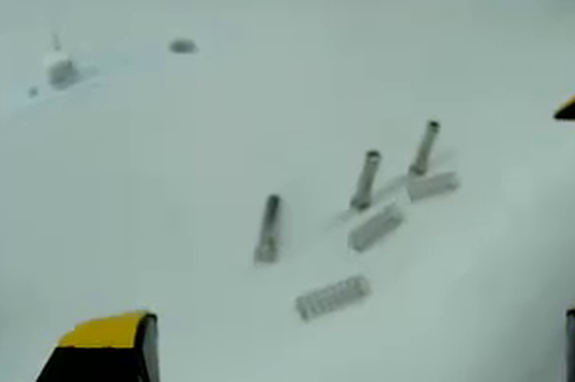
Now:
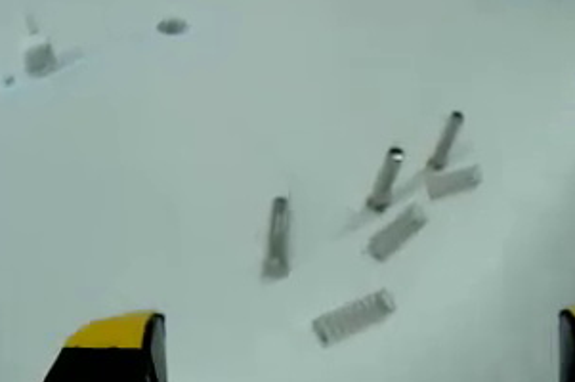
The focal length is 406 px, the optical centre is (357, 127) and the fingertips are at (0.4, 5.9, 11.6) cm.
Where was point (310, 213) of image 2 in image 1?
[301, 209]
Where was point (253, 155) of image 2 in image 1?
[252, 160]
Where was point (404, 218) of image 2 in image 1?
[382, 215]
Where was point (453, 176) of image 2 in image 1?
[433, 181]
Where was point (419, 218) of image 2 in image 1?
[396, 216]
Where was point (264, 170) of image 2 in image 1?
[261, 173]
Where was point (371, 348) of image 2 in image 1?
[349, 328]
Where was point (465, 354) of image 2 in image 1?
[434, 335]
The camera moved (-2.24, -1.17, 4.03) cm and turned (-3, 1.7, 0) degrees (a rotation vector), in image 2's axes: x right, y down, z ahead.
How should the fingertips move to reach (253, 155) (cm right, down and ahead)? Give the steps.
Same point in image 1: (252, 160)
Lens distortion: small
Without the rotation = (252, 160) rotated by (3, -1.7, 0) degrees = (239, 139)
Parallax in y = 139 − 155 = -16 px
Pixels from centre = 139 − 127 = 12 px
Depth = (focal length × move down − pixels from centre × move ahead) / parallax = (406 × (-1.17) − 12 × 4.03) / (-16) = (-475.02 − 48.36) / (-16) = -523.38 / (-16) = 32.7 cm
Right of the camera ≈ -8.6 cm
Down from the camera ≈ 2.3 cm
Offset = (right, down, depth) − fingertips = (-8.6, 2.3, 32.7) − (0.4, 5.9, 11.6) = (-9.0, -3.6, 21.1) cm
Would closing now pinch that exact spot? no
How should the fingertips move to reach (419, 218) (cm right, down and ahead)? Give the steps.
Same point in image 1: (396, 216)
Lens distortion: small
Without the rotation = (396, 216) rotated by (3, -1.7, 0) degrees = (384, 194)
Parallax in x = 384 − 419 = -35 px
Pixels from centre = 384 − 357 = 27 px
Depth = (focal length × move right − pixels from centre × move ahead) / parallax = (406 × (-2.24) − 27 × 4.03) / (-35) = (-909.44 − 108.81) / (-35) = -1018.25 / (-35) = 29.1 cm
Right of the camera ≈ 4.6 cm
Down from the camera ≈ 6.7 cm
Offset = (right, down, depth) − fingertips = (4.6, 6.7, 29.1) − (0.4, 5.9, 11.6) = (4.2, 0.8, 17.5) cm
Would closing now pinch that exact spot? no
